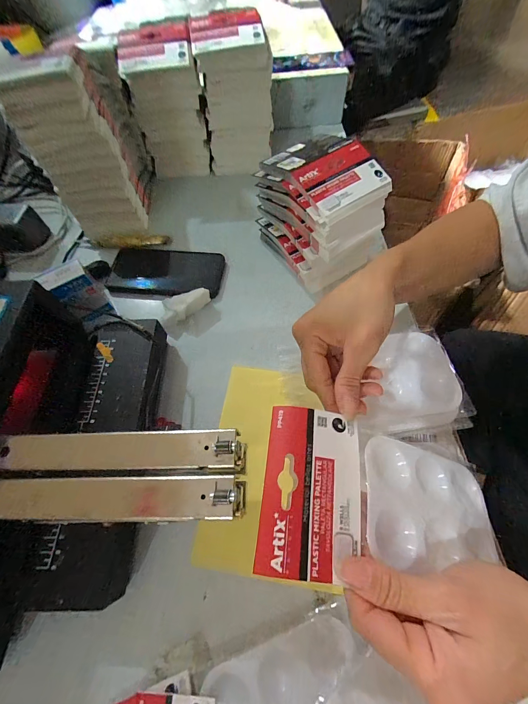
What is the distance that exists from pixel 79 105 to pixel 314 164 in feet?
0.972

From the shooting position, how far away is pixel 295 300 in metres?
0.394

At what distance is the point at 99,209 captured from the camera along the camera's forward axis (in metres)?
0.438

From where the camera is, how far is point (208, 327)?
38.0 centimetres

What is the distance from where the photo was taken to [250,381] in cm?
33.8

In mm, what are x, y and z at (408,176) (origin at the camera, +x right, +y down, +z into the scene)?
(401, -485, 790)

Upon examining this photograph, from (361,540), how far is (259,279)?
33.3 centimetres

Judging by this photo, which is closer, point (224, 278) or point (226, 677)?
point (226, 677)

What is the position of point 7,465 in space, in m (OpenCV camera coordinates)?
(-0.185, 0.082, 0.206)

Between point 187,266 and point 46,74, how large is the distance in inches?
9.86

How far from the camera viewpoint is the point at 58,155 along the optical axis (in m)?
0.373

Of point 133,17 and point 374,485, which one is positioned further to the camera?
point 133,17

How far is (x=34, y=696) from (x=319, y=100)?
2.883 feet

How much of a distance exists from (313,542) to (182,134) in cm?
58.7

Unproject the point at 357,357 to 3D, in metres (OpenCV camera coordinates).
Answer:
(0.069, 0.004, 0.212)

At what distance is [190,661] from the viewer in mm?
227

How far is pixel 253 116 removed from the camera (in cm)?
46.5

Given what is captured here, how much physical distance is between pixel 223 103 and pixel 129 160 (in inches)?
6.82

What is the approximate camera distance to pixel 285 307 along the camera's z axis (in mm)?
392

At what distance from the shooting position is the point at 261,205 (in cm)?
39.1

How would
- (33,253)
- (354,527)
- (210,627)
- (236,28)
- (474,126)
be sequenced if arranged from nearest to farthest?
(354,527)
(210,627)
(236,28)
(33,253)
(474,126)

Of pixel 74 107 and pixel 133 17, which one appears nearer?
pixel 74 107

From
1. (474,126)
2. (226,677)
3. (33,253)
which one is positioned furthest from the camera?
(474,126)
